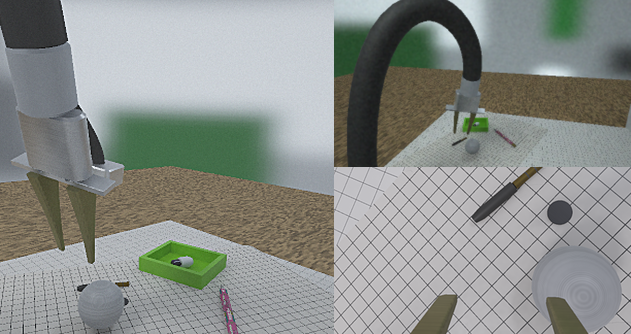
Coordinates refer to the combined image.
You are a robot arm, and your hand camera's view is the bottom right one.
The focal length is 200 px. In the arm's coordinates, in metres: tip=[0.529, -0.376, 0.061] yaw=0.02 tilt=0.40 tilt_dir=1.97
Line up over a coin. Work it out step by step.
Coin: at (559, 212)
Going straight down, the gripper lands at: (517, 276)
Error right in the picture ≈ 0.031 m
Error up in the picture ≈ 0.048 m
Picture right, in the arm's axes = (cos(yaw), sin(yaw)) = (cos(0.02), sin(0.02)) = (1.000, 0.020)
Picture up, in the arm's axes = (-sin(yaw), cos(yaw)) = (-0.020, 1.000)
Move = error right × picture right + error up × picture up = 0.031 × (1.000, 0.020) + 0.048 × (-0.020, 1.000) = (0.030, 0.049) m
New position = tip + move = (0.529, -0.376) + (0.030, 0.049) = (0.559, -0.327) m
Distance to move = √(0.030² + 0.049²) = 0.057 m
Already lined up (within 0.02 m)? 0.057 ≥ 0.02, so no
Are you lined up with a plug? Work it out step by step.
Plug: at (507, 192)
Going straight down, the gripper lands at: (517, 276)
Error right in the picture ≈ -0.009 m
Error up in the picture ≈ 0.062 m
Picture right, in the arm's axes = (cos(yaw), sin(yaw)) = (cos(0.02), sin(0.02)) = (1.000, 0.020)
Picture up, in the arm's axes = (-sin(yaw), cos(yaw)) = (-0.020, 1.000)
Move = error right × picture right + error up × picture up = -0.009 × (1.000, 0.020) + 0.062 × (-0.020, 1.000) = (-0.010, 0.062) m
New position = tip + move = (0.529, -0.376) + (-0.010, 0.062) = (0.519, -0.314) m
Distance to move = √((-0.010)² + 0.062²) = 0.063 m
Lined up (within 0.02 m)? 0.063 ≥ 0.02, so no
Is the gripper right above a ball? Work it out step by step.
Ball: at (578, 284)
Going straight down, the gripper lands at: (517, 276)
Error right in the picture ≈ 0.035 m
Error up in the picture ≈ 0.003 m
Picture right, in the arm's axes = (cos(yaw), sin(yaw)) = (cos(0.02), sin(0.02)) = (1.000, 0.020)
Picture up, in the arm's axes = (-sin(yaw), cos(yaw)) = (-0.020, 1.000)
Move = error right × picture right + error up × picture up = 0.035 × (1.000, 0.020) + 0.003 × (-0.020, 1.000) = (0.035, 0.004) m
New position = tip + move = (0.529, -0.376) + (0.035, 0.004) = (0.564, -0.372) m
Distance to move = √(0.035² + 0.004²) = 0.035 m
Lined up (within 0.02 m)? 0.035 ≥ 0.02, so no
